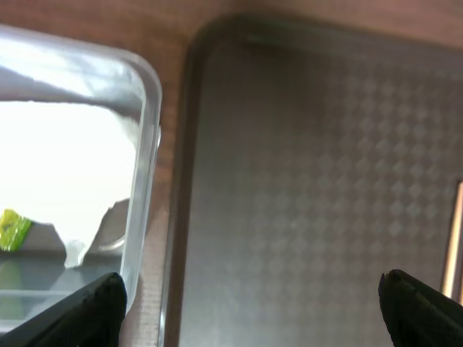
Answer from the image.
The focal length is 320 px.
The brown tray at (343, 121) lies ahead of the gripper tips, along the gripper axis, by 193 millimetres.
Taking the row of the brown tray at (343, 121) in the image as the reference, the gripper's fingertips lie below it.
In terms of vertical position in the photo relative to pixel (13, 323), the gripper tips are further up.
